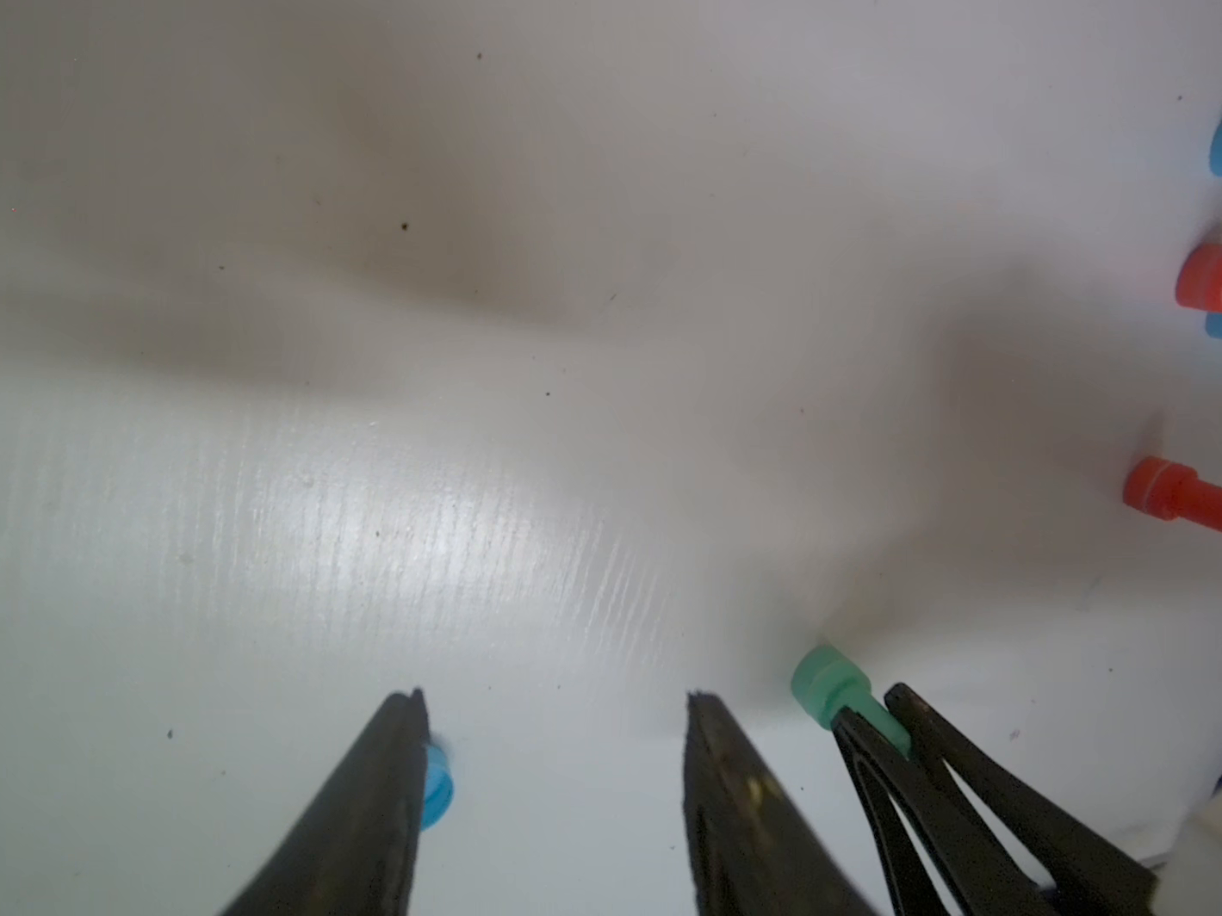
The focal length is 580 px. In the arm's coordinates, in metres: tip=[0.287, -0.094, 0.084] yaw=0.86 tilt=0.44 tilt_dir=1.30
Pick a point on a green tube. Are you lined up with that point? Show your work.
Green tube: pixel (829, 684)
Where the gripper would land: (451, 519)
Offset right in the image ≈ 0.141 m
Offset up in the image ≈ -0.091 m
Image right, in the arm's axes = (cos(yaw), sin(yaw)) = (cos(0.86), sin(0.86)) = (0.652, 0.758)
Image up, in the arm's axes = (-sin(yaw), cos(yaw)) = (-0.758, 0.652)
Move = offset right · image right + offset up · image up = 0.141 · (0.652, 0.758) + (-0.091) · (-0.758, 0.652) = (0.161, 0.048) m
New position = tip + move = (0.287, -0.094) + (0.161, 0.048) = (0.448, -0.046) m
Length of the move = √(0.161² + 0.048²) = 0.168 m
Lined up (within 0.02 m)? 0.168 ≥ 0.02, so no
